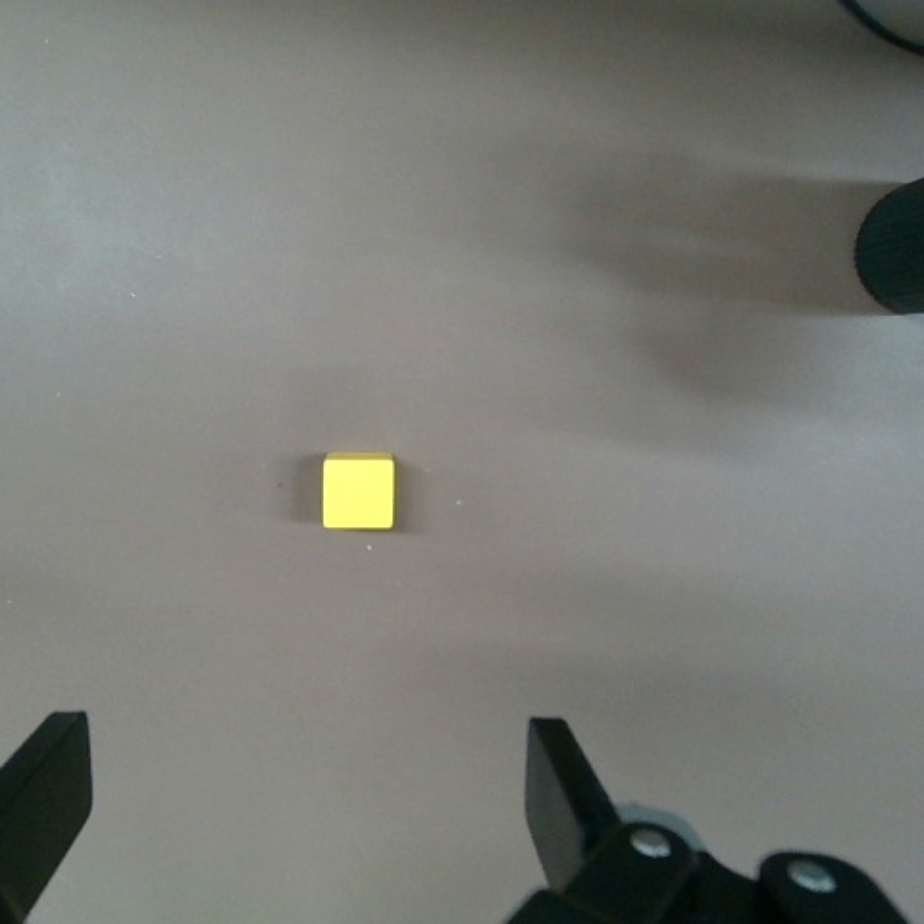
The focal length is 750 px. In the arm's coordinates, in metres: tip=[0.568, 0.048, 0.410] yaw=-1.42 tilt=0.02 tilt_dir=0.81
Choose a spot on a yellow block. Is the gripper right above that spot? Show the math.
Yellow block: pixel (357, 480)
Spot straight below the gripper: (352, 498)
Offset right in the image ≈ 0.003 m
Offset up in the image ≈ 0.013 m
Image right, in the arm's axes = (cos(yaw), sin(yaw)) = (cos(-1.42), sin(-1.42)) = (0.150, -0.989)
Image up, in the arm's axes = (-sin(yaw), cos(yaw)) = (0.989, 0.150)
Move = offset right × image right + offset up × image up = 0.003 × (0.150, -0.989) + 0.013 × (0.989, 0.150) = (0.013, -0.001) m
Goal = tip + move = (0.568, 0.048) + (0.013, -0.001) = (0.581, 0.047) m
Length of the move = √(0.013² + (-0.001)²) = 0.013 m
Lined up (within 0.02 m)? 0.013 < 0.02, so yes
